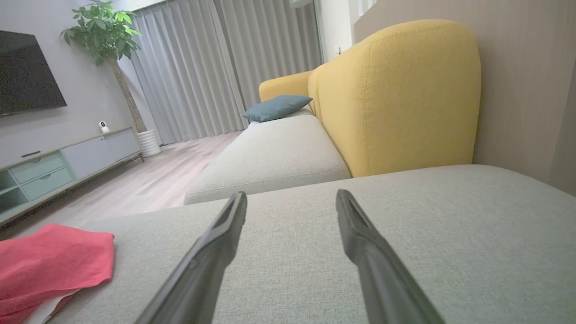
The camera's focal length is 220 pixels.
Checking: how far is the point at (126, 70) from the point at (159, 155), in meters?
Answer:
It's about 1.500 m.
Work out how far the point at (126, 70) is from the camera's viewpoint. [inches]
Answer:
About 131.1 in from the camera.
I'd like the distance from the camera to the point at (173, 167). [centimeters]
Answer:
Roughly 242.6 cm.
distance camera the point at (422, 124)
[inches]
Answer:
Roughly 21.2 in from the viewpoint.
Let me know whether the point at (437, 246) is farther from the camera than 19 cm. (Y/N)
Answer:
Y.
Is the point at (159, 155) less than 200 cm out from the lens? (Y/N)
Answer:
N.
